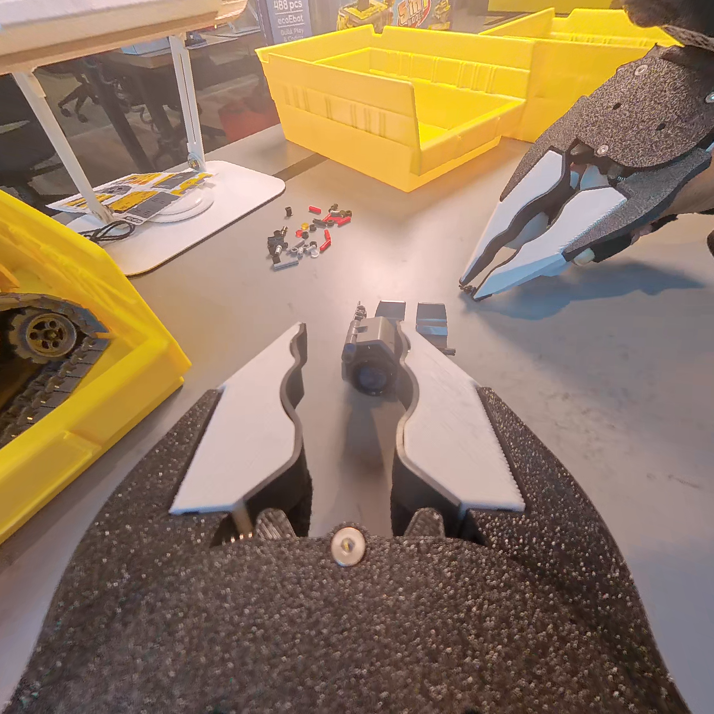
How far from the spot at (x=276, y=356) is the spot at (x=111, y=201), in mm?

431 mm.

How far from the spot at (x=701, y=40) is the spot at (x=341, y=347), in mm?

241 mm.

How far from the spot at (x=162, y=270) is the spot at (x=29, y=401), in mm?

151 mm.

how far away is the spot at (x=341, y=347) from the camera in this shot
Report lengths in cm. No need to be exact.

23 cm.

